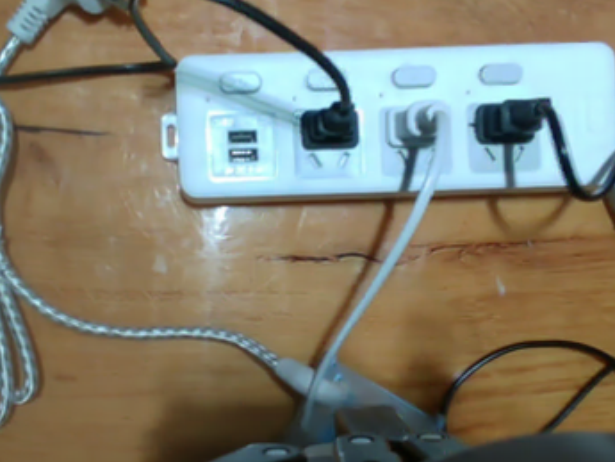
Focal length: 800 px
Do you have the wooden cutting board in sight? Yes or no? no
At which pixel can you see a wooden table, and how far away, in cm? <93, 380>, 40 centimeters
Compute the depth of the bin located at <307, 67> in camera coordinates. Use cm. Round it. I can't see the bin here.
